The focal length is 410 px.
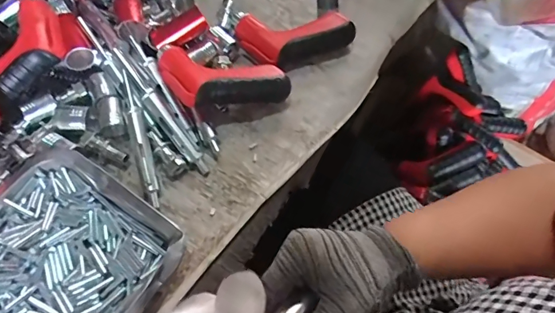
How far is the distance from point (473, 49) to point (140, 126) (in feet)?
1.961

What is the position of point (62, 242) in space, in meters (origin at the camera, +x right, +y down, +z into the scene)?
(-0.190, 0.075, 0.356)

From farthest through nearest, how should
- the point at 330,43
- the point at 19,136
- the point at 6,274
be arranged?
the point at 330,43
the point at 19,136
the point at 6,274

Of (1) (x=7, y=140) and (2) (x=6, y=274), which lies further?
(1) (x=7, y=140)

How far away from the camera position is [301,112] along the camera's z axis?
0.445 m

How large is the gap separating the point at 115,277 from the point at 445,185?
0.529m

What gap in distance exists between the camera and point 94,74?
0.431 m

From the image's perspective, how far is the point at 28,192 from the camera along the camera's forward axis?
0.369m

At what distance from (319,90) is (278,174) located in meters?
0.116

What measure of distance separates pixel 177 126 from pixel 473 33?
0.541 m

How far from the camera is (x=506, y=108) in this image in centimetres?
80.3

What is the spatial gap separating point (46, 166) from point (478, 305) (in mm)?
376

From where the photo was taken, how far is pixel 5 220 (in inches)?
13.91

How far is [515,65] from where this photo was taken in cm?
69.5

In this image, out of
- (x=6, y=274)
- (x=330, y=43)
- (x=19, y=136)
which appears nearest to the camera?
(x=6, y=274)

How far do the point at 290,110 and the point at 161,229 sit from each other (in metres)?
0.188

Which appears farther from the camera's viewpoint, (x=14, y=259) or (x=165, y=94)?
(x=165, y=94)

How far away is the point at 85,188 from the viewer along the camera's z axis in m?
0.375

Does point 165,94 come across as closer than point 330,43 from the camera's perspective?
Yes

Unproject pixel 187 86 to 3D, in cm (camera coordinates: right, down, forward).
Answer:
(-8.8, -6.9, 39.4)

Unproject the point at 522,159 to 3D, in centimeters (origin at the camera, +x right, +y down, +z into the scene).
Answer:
(49.1, 0.5, 83.3)

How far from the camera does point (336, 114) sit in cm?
45.0

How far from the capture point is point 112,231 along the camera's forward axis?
36.5 cm
